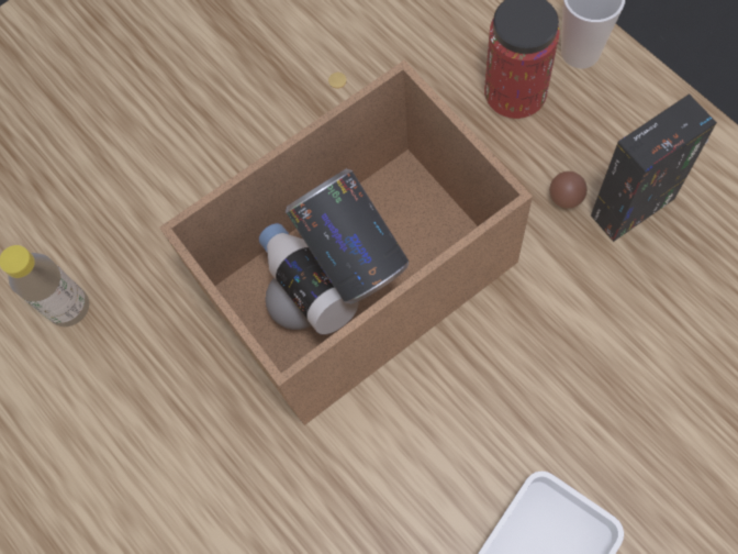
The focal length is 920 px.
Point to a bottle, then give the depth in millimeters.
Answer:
[304, 280], 911 millimeters

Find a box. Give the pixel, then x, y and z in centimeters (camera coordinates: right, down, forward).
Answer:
(651, 166), at (27.3, -10.7, 87.4)

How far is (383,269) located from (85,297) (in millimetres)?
385

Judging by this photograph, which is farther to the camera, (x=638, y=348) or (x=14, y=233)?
(x=14, y=233)

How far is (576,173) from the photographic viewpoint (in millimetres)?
1029

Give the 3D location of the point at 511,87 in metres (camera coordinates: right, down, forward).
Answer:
(0.162, -0.215, 1.035)

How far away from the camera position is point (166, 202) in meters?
1.09

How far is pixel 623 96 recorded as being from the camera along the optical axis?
3.615 ft

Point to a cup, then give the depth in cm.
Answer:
(586, 33), 104.2 cm

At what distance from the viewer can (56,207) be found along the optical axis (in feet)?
3.60

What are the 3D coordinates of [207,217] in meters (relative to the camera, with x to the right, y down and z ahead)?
(-0.160, -0.059, 0.915)

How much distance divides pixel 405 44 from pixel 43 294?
526mm

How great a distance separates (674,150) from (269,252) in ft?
1.37

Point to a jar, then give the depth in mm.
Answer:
(521, 56), 981 mm

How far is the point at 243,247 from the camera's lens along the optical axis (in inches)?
40.03

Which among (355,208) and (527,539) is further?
(527,539)

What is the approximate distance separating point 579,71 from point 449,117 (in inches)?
11.31

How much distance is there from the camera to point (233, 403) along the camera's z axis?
3.273 ft

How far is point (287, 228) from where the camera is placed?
3.439 ft

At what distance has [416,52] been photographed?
1144 millimetres

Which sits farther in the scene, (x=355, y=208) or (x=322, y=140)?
(x=322, y=140)
